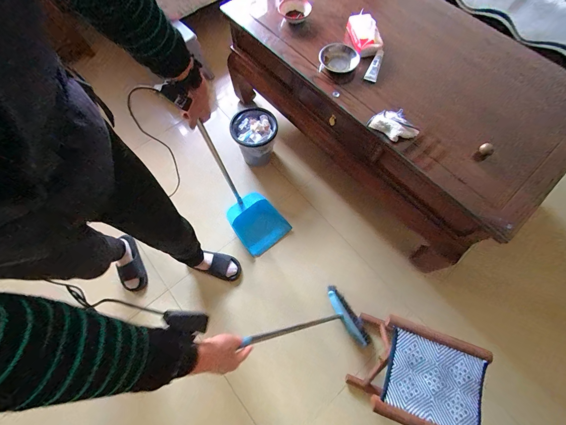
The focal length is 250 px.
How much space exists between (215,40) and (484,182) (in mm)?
1392

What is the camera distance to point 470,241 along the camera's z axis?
0.90 m

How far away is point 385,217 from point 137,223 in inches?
39.83

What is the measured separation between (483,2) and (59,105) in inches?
92.70

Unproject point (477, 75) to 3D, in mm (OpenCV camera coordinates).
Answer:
(775, -544, 1001)

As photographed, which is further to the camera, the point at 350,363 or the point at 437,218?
the point at 350,363

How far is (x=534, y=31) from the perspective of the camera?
152.7cm

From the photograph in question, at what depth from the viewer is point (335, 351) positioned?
43.58 inches

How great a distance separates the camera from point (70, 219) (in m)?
0.39

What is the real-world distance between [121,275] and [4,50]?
1028 millimetres

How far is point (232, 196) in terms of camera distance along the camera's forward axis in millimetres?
1238

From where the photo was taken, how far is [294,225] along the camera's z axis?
1.35m

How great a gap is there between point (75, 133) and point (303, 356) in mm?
1130

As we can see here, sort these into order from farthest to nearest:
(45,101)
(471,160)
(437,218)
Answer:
(437,218) > (471,160) > (45,101)

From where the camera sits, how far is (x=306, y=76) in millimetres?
1015

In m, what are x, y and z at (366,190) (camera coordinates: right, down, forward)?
(0.386, -0.100, 1.163)

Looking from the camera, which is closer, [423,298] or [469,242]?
[469,242]

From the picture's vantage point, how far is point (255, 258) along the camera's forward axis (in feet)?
4.17

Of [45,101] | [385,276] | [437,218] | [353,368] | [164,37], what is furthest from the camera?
[385,276]

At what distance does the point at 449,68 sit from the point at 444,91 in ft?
0.33

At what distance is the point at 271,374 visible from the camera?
1092mm

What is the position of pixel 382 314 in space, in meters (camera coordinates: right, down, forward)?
(0.451, 0.464, 1.147)
